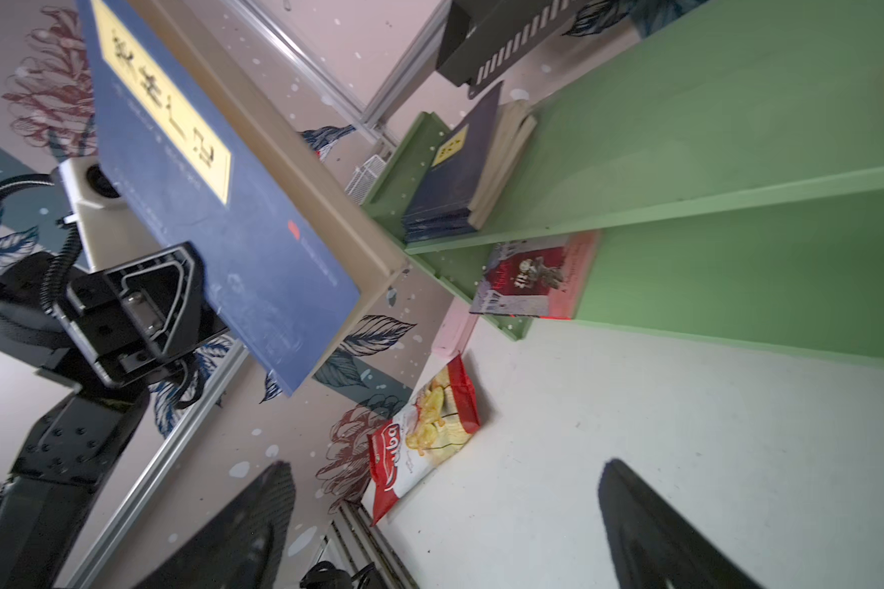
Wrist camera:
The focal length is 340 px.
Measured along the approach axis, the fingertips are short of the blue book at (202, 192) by 103 mm.
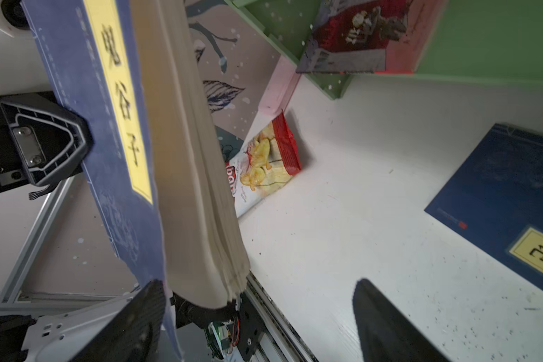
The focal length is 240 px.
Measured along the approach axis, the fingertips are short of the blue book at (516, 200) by 142 mm.
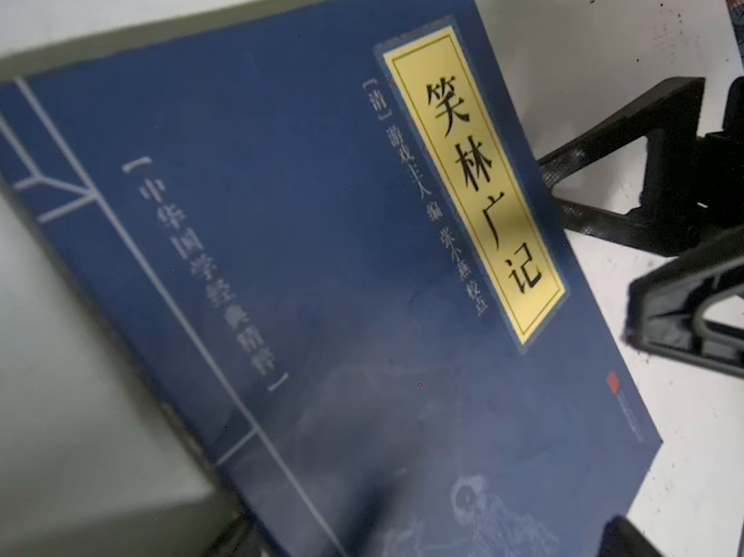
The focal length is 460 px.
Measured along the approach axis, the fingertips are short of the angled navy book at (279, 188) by 33 mm.
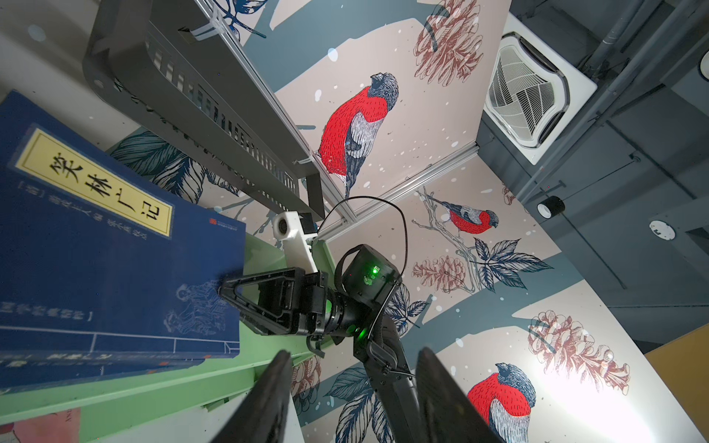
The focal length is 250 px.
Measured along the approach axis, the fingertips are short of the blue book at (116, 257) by 77 mm.
